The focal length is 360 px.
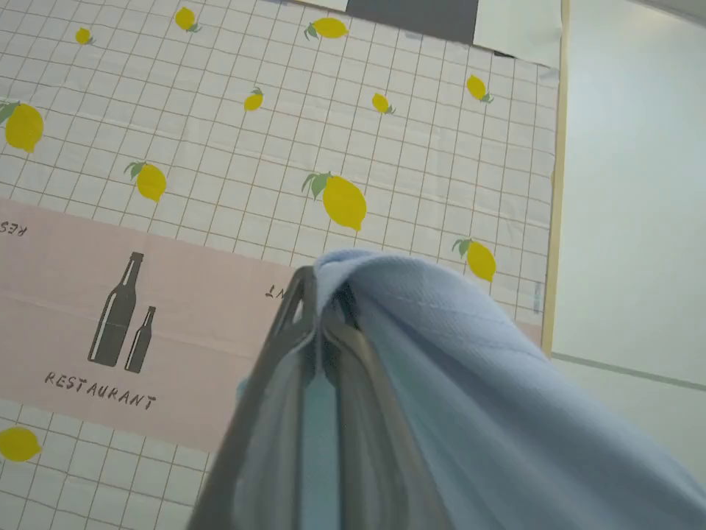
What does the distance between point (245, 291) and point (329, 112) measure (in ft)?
1.194

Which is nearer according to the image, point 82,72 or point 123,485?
point 123,485

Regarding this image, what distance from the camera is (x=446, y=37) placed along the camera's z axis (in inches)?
29.21

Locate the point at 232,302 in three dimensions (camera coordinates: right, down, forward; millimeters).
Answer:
(-190, 59, 550)

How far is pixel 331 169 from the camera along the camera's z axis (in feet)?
2.083

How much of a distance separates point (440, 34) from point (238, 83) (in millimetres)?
428

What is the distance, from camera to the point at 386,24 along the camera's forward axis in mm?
721

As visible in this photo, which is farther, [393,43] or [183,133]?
[393,43]

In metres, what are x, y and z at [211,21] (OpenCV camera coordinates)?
(-0.272, -0.473, 0.643)

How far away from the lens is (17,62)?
544 mm

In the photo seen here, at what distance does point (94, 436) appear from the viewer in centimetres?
47.4

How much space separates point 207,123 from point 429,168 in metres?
0.410

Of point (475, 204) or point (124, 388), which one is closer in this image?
point (124, 388)

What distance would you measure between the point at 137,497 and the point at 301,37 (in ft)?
2.730

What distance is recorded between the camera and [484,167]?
70.1 centimetres

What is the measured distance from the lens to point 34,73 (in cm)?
54.8

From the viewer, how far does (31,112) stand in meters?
0.533
